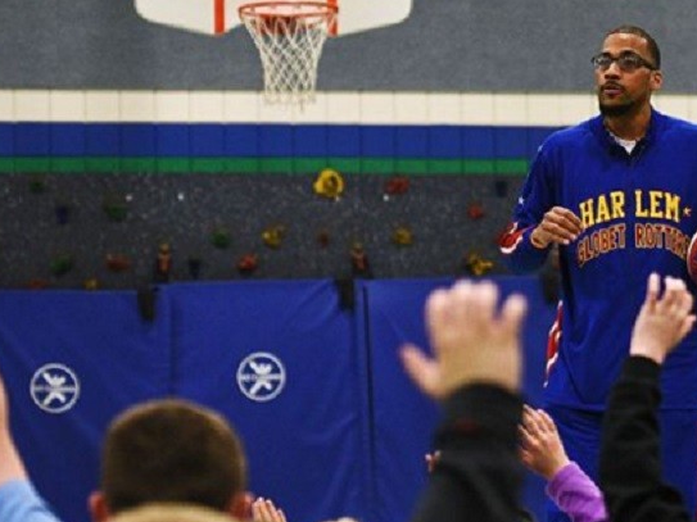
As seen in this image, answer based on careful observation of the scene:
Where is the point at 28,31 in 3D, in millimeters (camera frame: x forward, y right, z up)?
(13261, -2098, 1508)

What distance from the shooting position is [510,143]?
1361 centimetres

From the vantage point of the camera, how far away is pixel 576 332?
7795 millimetres

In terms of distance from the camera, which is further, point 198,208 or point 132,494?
point 198,208

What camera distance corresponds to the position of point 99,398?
1276 cm

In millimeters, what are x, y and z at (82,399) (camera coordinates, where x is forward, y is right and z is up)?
(12736, -1674, -874)

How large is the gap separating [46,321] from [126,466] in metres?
9.62

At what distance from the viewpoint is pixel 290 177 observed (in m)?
13.4

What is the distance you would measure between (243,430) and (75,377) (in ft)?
3.67

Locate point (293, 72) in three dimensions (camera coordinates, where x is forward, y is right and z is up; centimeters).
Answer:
(1318, -36, 123)

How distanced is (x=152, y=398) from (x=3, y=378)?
0.94m

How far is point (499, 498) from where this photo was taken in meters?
2.79

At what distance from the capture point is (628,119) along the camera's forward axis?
307 inches

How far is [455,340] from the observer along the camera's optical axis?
9.05ft

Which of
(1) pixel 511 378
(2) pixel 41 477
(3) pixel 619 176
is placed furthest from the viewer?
(2) pixel 41 477

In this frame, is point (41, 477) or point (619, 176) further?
point (41, 477)

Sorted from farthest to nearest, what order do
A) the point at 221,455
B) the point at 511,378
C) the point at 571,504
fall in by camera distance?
1. the point at 571,504
2. the point at 221,455
3. the point at 511,378

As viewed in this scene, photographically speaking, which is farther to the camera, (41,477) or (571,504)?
(41,477)

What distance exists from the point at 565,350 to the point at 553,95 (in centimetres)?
609

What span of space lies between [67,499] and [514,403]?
1013cm

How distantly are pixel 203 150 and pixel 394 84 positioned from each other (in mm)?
1381

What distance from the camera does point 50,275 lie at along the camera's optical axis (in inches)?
515

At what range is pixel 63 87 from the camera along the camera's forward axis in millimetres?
13230
